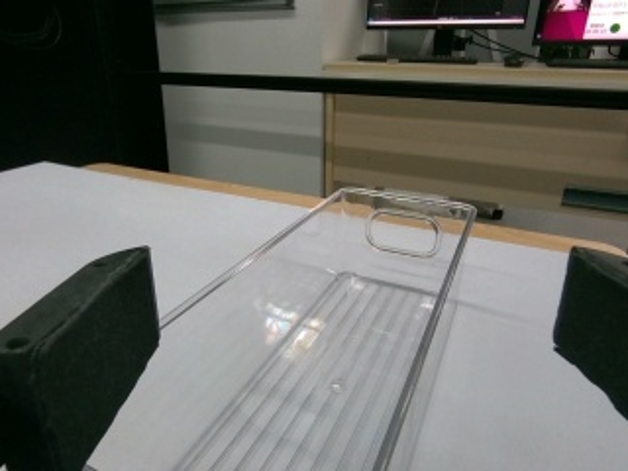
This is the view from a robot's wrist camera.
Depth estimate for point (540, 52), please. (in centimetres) 155.5 centimetres
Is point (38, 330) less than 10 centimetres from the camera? yes
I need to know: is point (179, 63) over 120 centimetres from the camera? yes
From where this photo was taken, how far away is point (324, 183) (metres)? 1.641 metres
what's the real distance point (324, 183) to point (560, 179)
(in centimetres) 79.5 centimetres
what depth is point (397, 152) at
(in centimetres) 149.7 centimetres
